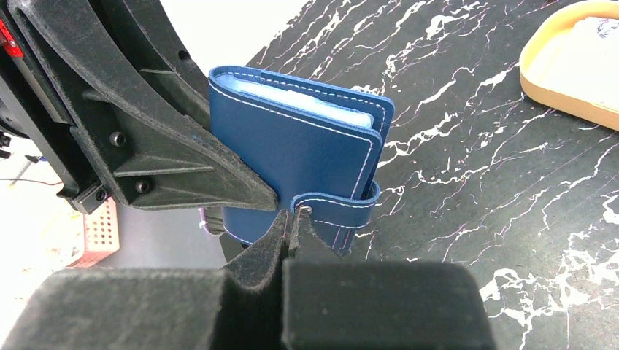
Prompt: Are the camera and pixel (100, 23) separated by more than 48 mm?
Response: yes

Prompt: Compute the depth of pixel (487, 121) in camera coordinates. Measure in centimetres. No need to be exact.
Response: That's 37 cm.

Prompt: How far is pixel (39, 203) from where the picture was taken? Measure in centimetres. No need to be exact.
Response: Pixel (39, 203) sits about 88 cm away.

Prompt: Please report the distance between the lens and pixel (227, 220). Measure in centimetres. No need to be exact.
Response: I'd estimate 19 cm.

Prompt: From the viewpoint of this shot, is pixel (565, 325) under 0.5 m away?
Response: yes

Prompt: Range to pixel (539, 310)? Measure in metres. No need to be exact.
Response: I'd say 0.30 m.

